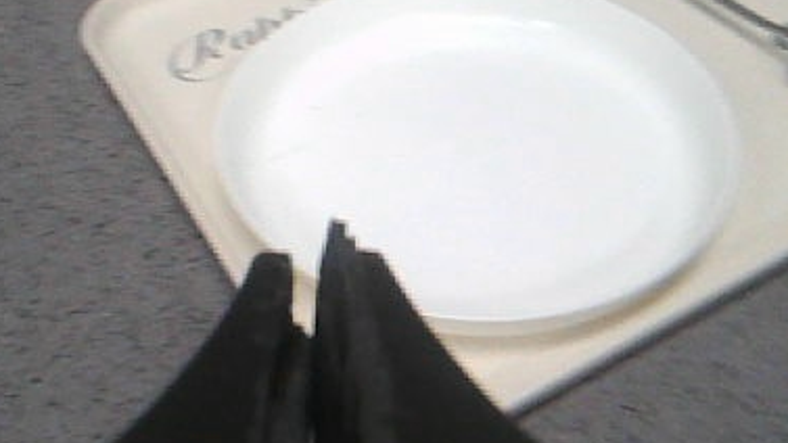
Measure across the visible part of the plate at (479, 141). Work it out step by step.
Actual span ≈ 18.7 cm
Opposite edges: (251, 44), (706, 249)
Span in the image = √((706 - 251)² + (249 - 44)²) = 499 px
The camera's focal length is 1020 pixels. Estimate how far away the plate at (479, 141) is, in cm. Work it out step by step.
Depth = focal length × actual span / span in the image = 1020 × 18.7 / 499 = 38.2 cm
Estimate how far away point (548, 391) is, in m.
0.305
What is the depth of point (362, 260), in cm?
11.4
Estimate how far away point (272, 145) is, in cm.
39.4
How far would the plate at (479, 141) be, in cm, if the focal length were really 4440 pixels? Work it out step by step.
Depth = focal length × actual span / span in the image = 4440 × 18.7 / 499 = 166.4 cm
